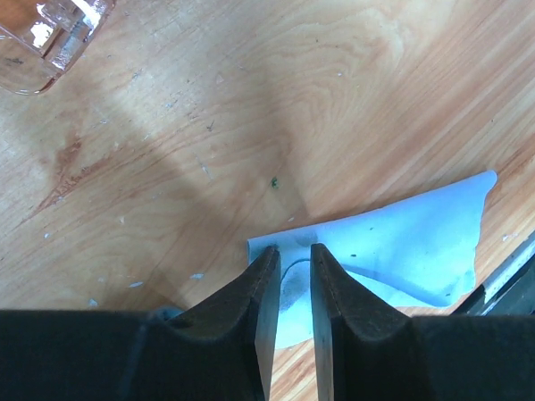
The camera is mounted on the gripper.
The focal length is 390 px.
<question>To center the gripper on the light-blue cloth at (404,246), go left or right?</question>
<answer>Right.</answer>
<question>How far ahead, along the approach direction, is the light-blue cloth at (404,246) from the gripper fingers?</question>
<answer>2.2 cm.</answer>
